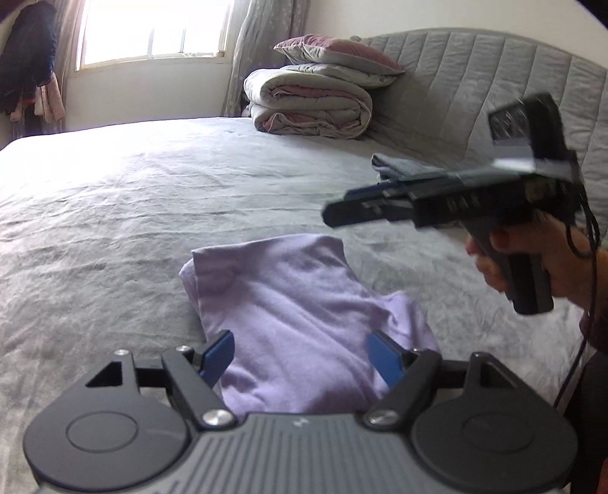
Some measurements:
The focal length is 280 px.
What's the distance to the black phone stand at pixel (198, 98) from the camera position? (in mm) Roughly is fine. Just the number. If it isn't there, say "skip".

skip

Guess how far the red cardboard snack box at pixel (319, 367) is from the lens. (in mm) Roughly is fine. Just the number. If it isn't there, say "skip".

skip

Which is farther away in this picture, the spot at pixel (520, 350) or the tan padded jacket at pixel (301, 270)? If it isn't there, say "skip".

skip

Give me the range from the camera to the grey bedsheet at pixel (113, 212). (in mm) Roughly is fine. Just the number. If it isn't there, say "skip".

352

Range to the lilac garment at pixel (300, 304)? (in mm) Roughly is fine. Just the number. If it isn't there, say "skip".

222

